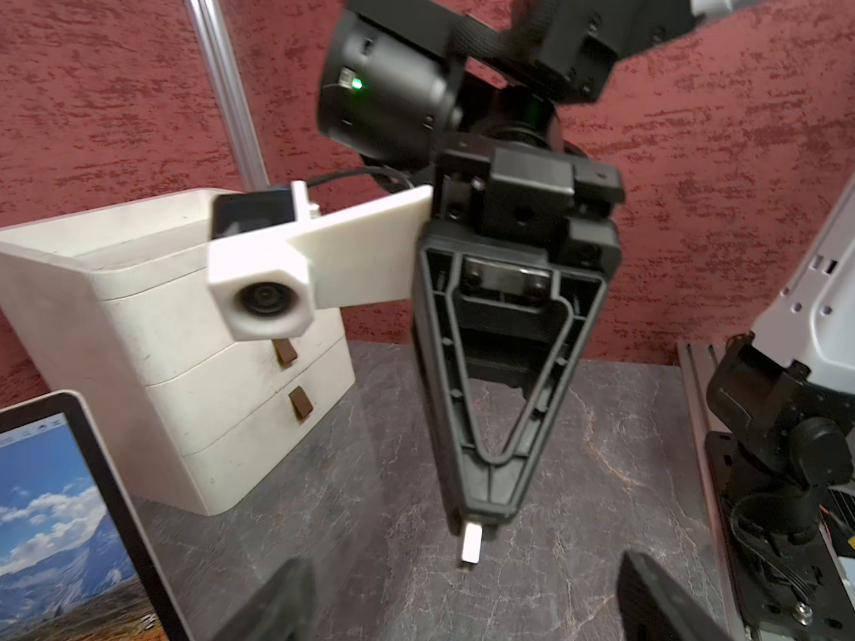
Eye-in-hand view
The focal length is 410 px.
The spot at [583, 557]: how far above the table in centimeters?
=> Around 0.0 centimeters
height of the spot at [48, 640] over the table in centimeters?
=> Around 7.4 centimeters
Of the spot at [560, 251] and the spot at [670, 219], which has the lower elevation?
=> The spot at [670, 219]
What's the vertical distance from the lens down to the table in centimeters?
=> Around 32.2 centimeters
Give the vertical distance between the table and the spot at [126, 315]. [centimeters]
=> Around 21.8 centimeters
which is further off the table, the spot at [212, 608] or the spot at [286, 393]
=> The spot at [286, 393]
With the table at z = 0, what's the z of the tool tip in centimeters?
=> Around 23.4 centimeters
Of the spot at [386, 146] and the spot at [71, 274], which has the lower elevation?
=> The spot at [71, 274]
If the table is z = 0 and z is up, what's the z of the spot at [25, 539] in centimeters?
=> Around 13.2 centimeters
